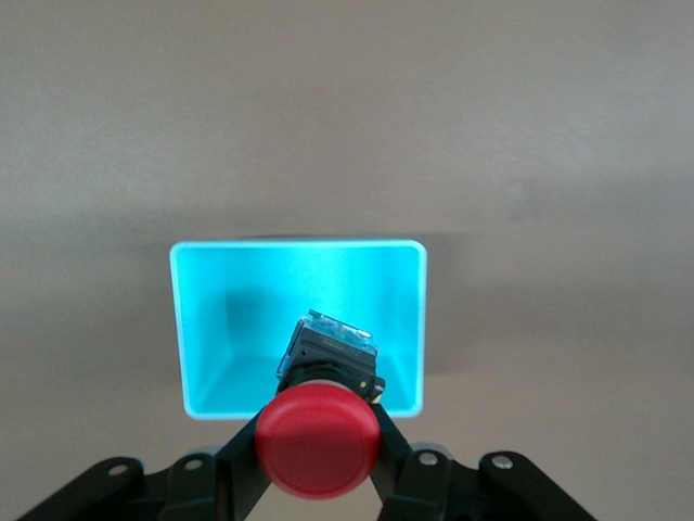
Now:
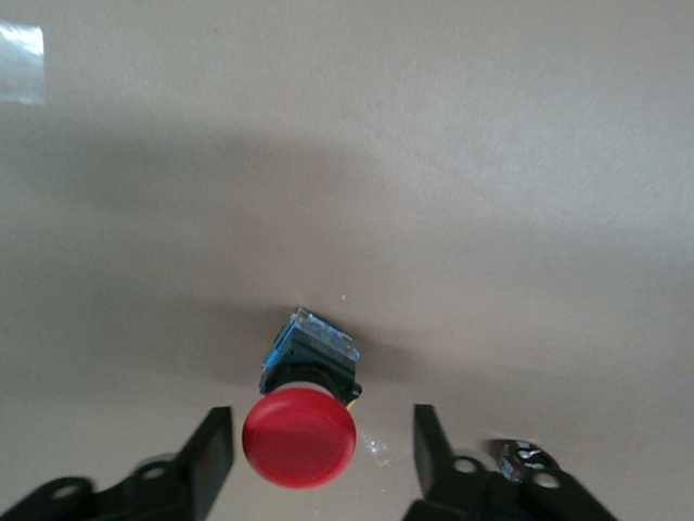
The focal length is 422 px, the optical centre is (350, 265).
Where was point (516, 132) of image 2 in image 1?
out of view
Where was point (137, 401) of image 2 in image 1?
[599, 389]
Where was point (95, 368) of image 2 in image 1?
[573, 374]
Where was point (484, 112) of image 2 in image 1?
out of view
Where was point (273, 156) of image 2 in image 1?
[676, 212]
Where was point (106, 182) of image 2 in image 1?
[577, 256]
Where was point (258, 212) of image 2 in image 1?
[670, 248]
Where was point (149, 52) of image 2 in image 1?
[599, 174]
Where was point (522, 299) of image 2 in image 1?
out of view
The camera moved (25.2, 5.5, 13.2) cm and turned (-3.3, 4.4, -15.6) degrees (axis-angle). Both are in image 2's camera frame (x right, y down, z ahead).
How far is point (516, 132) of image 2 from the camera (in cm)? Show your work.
Same point in image 1: out of view, so can't triangulate
Depth by eye ≈ 18.8 cm
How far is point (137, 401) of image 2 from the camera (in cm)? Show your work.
Same point in image 1: (599, 389)
Lens distortion: small
Corrected for the turn = (599, 389) rotated by (3.3, -4.4, 15.6) degrees = (517, 414)
Disparity in x = 517 - 137 = 380 px
Pixels from centre = 517 - 350 = 167 px
Depth = (focal length · move right - pixels from centre · move ahead) / disparity = (422 · 25.2 - 167 · 13.2) / 380 = (10634.4 - 2204.4) / 380 = 8430 / 380 = 22.2 cm
